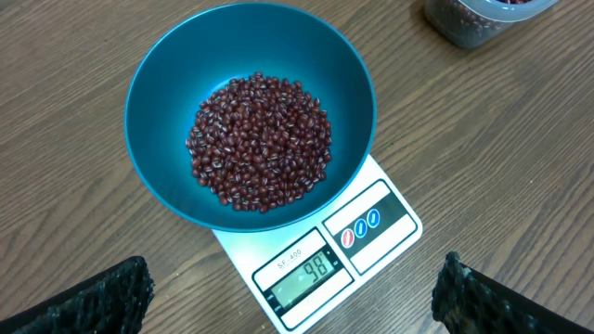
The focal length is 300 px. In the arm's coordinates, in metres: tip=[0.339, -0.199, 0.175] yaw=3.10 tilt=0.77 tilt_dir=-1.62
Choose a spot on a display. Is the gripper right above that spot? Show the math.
Display: pixel (316, 268)
Spot straight below the gripper: (295, 269)
Offset right in the image ~ 0.018 m
Offset up in the image ~ 0.002 m
Image right, in the arm's axes = (cos(yaw), sin(yaw)) = (cos(3.10), sin(3.10)) = (-0.999, 0.042)
Image up, in the arm's axes = (-sin(yaw), cos(yaw)) = (-0.042, -0.999)
Move = offset right * image right + offset up * image up = 0.018 * (-0.999, 0.042) + 0.002 * (-0.042, -0.999) = (-0.018, -0.001) m
New position = tip + move = (0.339, -0.199) + (-0.018, -0.001) = (0.321, -0.200) m
Length of the move = sqrt((-0.018)**2 + (-0.001)**2) = 0.018 m
Lined up (within 0.02 m)? 0.018 < 0.02, so yes
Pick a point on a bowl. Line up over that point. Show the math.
Bowl: pixel (242, 38)
Spot straight below the gripper: (295, 269)
Offset right in the image ~ -0.044 m
Offset up in the image ~ 0.177 m
Image right, in the arm's axes = (cos(yaw), sin(yaw)) = (cos(3.10), sin(3.10)) = (-0.999, 0.042)
Image up, in the arm's axes = (-sin(yaw), cos(yaw)) = (-0.042, -0.999)
Move = offset right * image right + offset up * image up = -0.044 * (-0.999, 0.042) + 0.177 * (-0.042, -0.999) = (0.037, -0.179) m
New position = tip + move = (0.339, -0.199) + (0.037, -0.179) = (0.376, -0.378) m
Length of the move = sqrt(0.037**2 + (-0.179)**2) = 0.183 m
Lined up already (within 0.02 m)? 0.183 >= 0.02, so no
